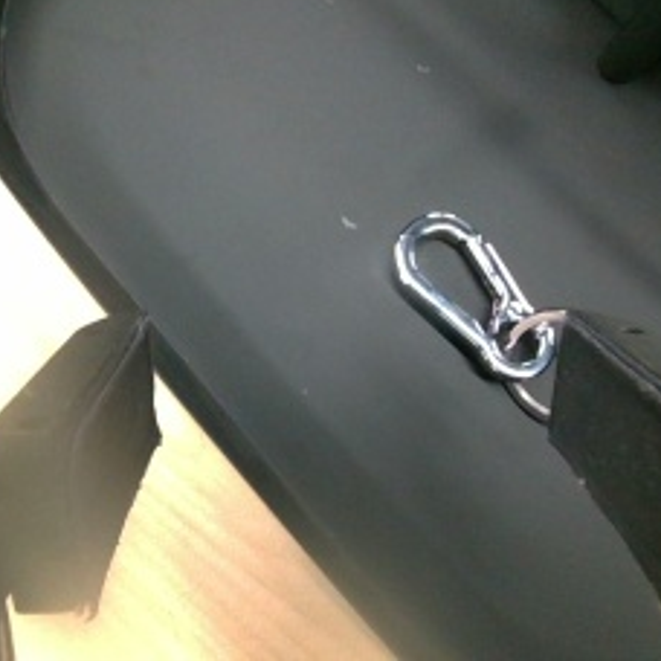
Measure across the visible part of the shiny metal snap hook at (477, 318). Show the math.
True size ≈ 2.2 cm
Edge pixels: (455, 341), (515, 282)
Size in pixels = √((515 - 455)² + (341 - 282)²) = 84 px
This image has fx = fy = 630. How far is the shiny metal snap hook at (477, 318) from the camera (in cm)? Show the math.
Depth = focal length × true size / size in pixels = 630 × 2.2 / 84 = 16.5 cm
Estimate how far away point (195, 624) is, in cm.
15.7
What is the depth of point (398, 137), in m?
0.17
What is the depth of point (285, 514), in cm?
16.0
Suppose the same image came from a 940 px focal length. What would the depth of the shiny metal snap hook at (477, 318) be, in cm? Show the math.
Depth = focal length × true size / size in pixels = 940 × 2.2 / 84 = 24.6 cm
